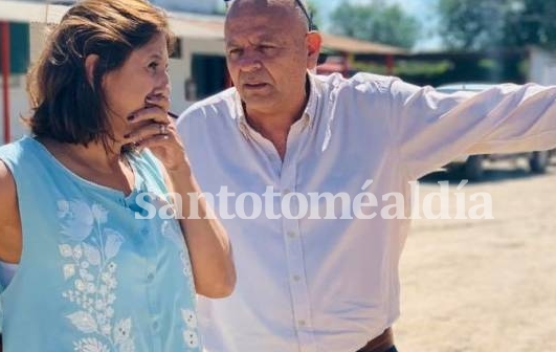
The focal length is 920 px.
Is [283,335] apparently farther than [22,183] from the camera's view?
Yes

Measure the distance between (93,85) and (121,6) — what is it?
19cm

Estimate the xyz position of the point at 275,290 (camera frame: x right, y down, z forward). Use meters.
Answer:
(-0.01, 0.34, 2.69)

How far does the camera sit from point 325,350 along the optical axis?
2662mm

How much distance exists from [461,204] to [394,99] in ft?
40.4

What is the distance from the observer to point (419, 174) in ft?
9.26

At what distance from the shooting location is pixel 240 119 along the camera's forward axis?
110 inches

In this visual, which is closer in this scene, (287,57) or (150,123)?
(150,123)

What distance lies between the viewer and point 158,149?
6.98 ft

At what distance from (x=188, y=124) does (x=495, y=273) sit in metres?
6.99

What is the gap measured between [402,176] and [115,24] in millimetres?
1127

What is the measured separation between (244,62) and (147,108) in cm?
68

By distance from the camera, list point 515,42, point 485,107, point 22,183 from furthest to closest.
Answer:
point 515,42 > point 485,107 > point 22,183

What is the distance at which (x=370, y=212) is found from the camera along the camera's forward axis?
2733 millimetres

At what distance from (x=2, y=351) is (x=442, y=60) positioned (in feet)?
107

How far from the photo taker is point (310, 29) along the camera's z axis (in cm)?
286

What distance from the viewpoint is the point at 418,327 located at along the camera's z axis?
7.21m

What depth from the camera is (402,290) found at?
27.9 ft

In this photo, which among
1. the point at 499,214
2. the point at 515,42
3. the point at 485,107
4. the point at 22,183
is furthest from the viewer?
the point at 515,42

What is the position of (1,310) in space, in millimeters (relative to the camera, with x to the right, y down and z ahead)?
(-588, 287, 1967)

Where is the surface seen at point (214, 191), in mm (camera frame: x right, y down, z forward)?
(-194, 46, 2795)

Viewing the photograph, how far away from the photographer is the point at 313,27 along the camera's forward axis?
2915 mm

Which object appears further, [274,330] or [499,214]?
[499,214]
